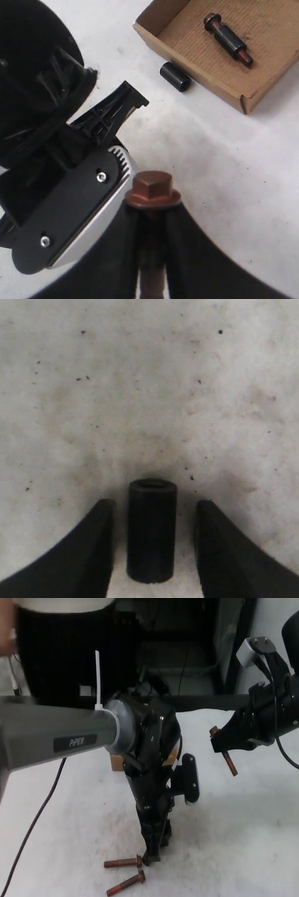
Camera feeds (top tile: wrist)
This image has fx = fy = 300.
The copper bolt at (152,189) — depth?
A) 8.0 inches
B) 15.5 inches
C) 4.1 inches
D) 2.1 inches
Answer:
C
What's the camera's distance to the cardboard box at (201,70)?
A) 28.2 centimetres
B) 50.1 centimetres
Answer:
A
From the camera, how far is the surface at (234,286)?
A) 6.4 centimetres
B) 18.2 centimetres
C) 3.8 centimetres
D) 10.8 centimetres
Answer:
A
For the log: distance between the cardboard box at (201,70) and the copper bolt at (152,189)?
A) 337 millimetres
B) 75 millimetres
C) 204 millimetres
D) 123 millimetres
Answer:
C
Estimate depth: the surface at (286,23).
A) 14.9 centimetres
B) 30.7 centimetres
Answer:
B
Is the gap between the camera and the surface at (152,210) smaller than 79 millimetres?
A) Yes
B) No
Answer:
B
